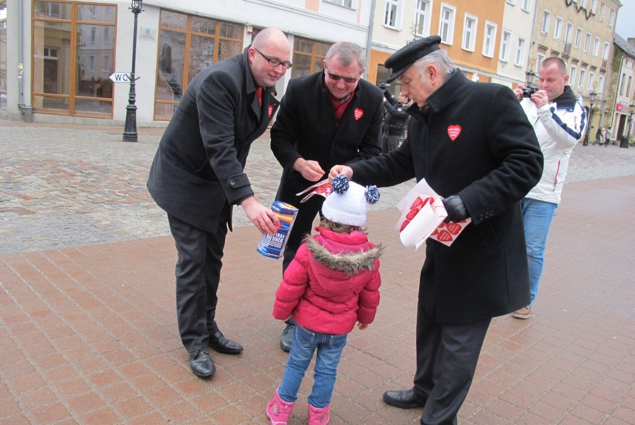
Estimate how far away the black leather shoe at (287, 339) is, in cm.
370.3
